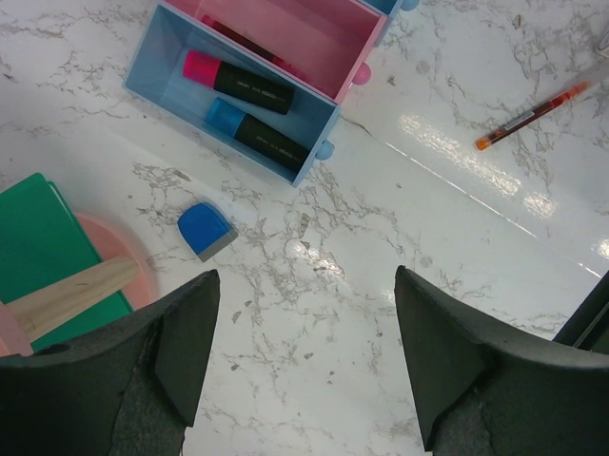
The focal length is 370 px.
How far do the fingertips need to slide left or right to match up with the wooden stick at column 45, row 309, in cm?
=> left: 18.2
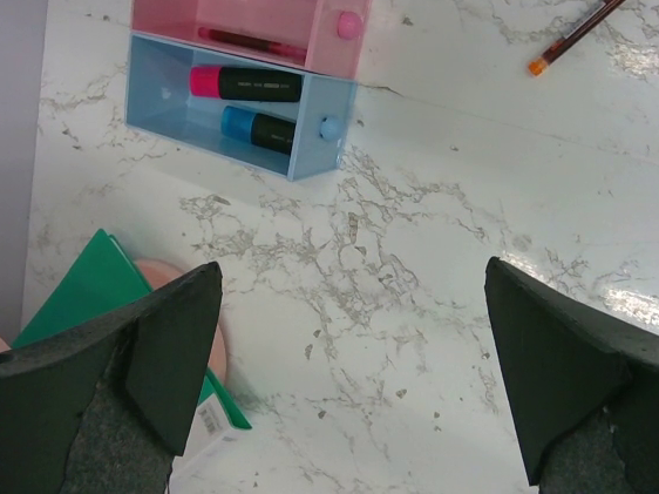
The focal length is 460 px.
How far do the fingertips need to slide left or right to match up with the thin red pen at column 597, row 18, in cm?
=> right: 15.7
